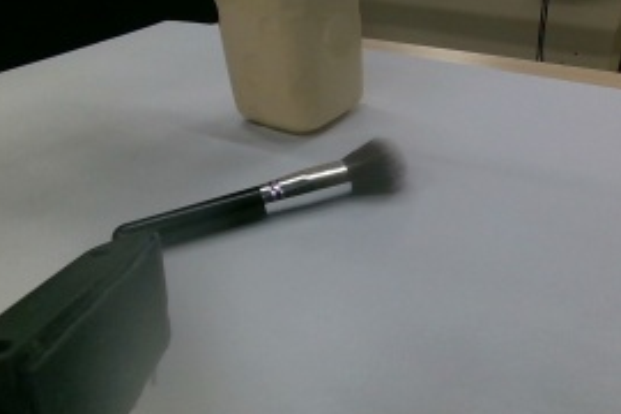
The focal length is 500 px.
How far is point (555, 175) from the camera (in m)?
0.300
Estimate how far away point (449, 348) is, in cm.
20.0
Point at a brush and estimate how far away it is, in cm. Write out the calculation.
Location: (369, 171)
Endpoints: (118, 229), (400, 162)
Apparent size = sqrt((400 - 118)^2 + (229 - 162)^2) = 290 px
Physical size ≈ 15.8 cm
Depth = focal length * physical size / apparent size = 500 * 15.8 / 290 = 27.2 cm
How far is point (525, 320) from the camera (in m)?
0.209
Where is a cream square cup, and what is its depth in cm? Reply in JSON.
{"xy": [286, 3], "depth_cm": 30.8}
